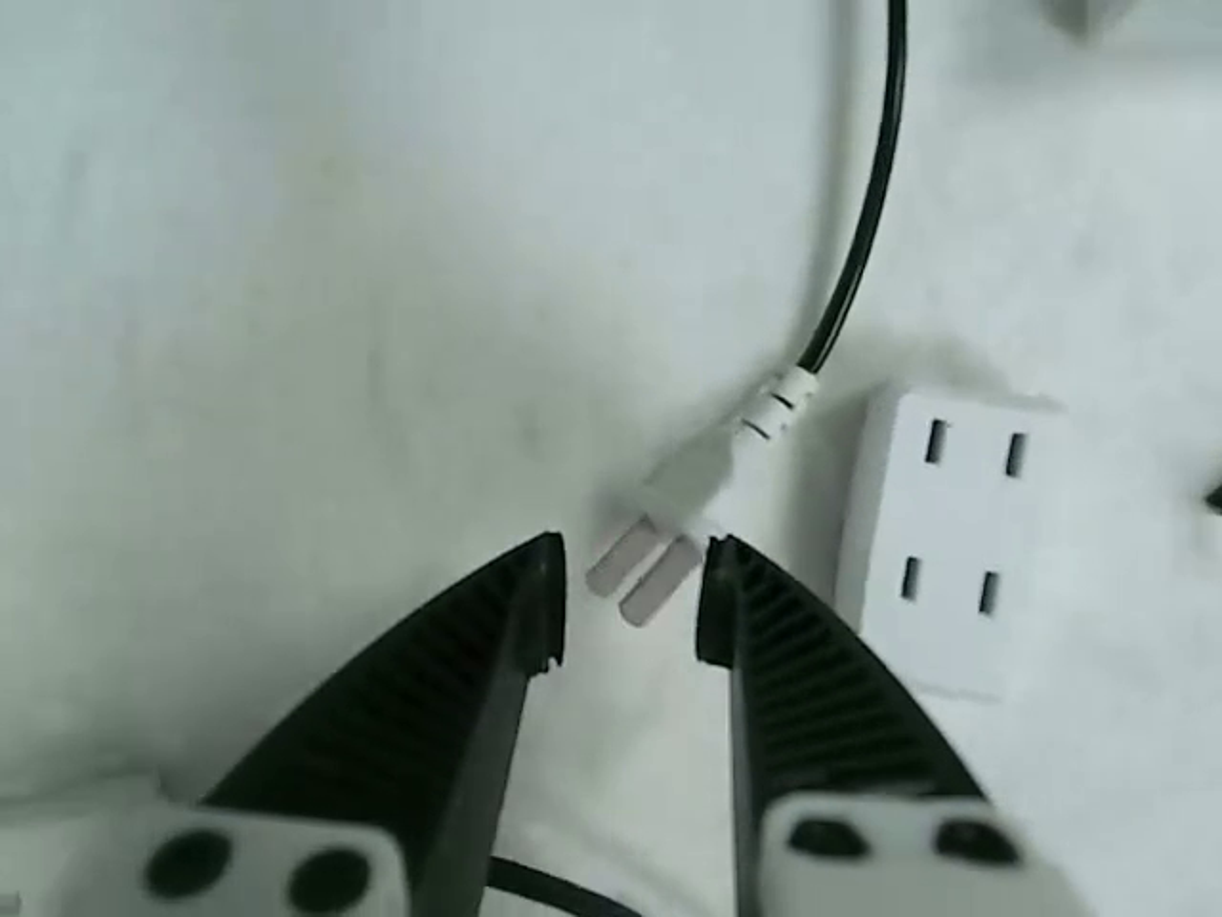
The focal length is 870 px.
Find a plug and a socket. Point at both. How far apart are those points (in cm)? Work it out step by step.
Plug: pixel (697, 476), depth ≈ 16.4 cm
Socket: pixel (946, 545), depth ≈ 13.5 cm
Difference across the image ≈ 3.6 cm
Depth difference = 16.4 − 13.5 = 2.9 cm
Distance = √(difference across the image² + depth difference²) = √(3.6² + 2.9²) = 4.6 cm
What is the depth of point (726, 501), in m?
0.16
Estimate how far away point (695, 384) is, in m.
0.17
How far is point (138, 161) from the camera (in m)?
0.19
